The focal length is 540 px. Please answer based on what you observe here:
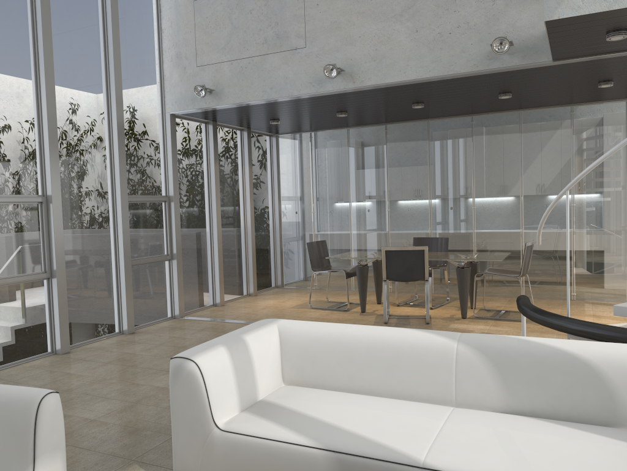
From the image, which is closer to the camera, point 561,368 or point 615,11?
point 561,368

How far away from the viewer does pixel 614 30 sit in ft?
13.7

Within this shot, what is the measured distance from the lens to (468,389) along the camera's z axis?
9.06 ft

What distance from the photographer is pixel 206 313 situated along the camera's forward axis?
7479 millimetres

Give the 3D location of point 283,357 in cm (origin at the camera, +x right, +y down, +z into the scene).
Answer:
(-18, 73, 325)

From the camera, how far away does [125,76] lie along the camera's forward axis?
6.51 metres

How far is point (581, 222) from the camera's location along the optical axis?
24.5 ft

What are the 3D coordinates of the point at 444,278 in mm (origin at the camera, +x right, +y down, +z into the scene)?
(2018, 657, 8383)

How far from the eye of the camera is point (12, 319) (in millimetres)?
5194

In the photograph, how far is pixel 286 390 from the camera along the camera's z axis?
3086 mm

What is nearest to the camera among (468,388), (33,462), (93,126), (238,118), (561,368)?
(33,462)

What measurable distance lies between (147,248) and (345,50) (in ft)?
11.1

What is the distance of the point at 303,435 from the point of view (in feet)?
8.16

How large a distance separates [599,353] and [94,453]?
2834mm

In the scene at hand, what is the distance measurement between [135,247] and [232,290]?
218cm

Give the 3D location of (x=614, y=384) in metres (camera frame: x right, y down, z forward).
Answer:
(1.38, 0.68, 2.48)

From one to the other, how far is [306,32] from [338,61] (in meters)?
0.54

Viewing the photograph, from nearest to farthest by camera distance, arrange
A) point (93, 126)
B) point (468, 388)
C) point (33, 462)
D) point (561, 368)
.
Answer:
point (33, 462), point (561, 368), point (468, 388), point (93, 126)

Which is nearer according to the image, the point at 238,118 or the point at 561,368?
the point at 561,368

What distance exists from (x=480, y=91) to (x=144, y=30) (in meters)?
4.19

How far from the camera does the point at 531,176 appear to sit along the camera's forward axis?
7.75m

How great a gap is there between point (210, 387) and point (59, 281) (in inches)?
140

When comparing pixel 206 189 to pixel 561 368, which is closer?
pixel 561 368
